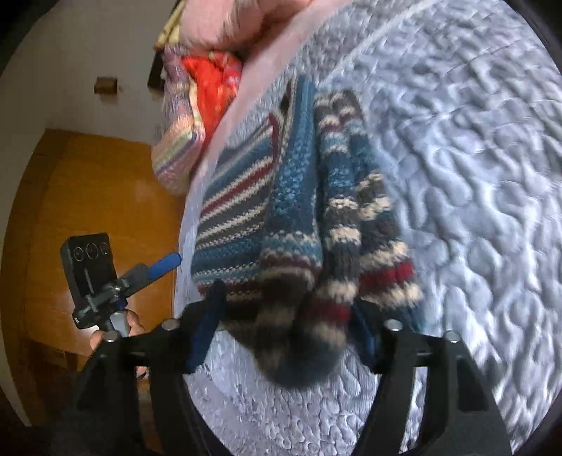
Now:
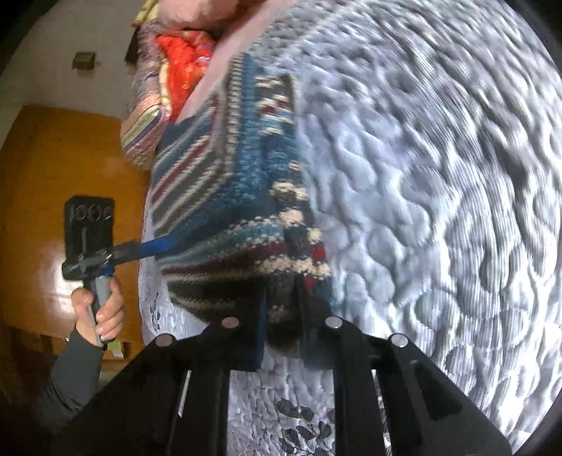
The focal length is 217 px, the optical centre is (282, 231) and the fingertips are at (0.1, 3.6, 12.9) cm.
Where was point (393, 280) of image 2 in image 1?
[491, 288]
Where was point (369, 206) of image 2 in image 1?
[468, 220]
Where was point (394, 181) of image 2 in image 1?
[488, 194]
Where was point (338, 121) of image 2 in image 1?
[422, 137]
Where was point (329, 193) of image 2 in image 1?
[423, 209]
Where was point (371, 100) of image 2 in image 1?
[447, 115]
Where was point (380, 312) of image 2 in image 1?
[480, 321]
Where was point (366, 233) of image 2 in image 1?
[466, 247]
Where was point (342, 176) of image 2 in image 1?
[438, 191]
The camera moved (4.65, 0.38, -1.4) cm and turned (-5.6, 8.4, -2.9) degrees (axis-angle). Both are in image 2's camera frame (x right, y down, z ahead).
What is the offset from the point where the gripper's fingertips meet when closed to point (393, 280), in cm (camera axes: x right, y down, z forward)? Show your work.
Same point in image 1: (491, 288)
Lens distortion: too large to triangulate
Depth by eye ≈ 11.6 cm
Right of the camera ≈ 6.8 cm
Down from the camera ≈ 3.0 cm
Offset = (right, down, depth) - fingertips = (6.8, 3.0, 11.6) - (0.1, 3.6, 12.9) = (6.7, -0.6, -1.3) cm
Is that point where the fingertips would close? no
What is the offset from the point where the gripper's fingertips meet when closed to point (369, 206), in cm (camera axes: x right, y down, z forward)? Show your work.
Same point in image 1: (468, 220)
Lens distortion: too large to triangulate
Depth by eye ≈ 13.0 cm
Right of the camera ≈ 5.6 cm
Down from the camera ≈ -1.6 cm
Offset = (right, down, depth) - fingertips = (5.6, -1.6, 13.0) - (0.1, 3.6, 12.9) = (5.5, -5.2, 0.1) cm
Is that point where the fingertips would close? no
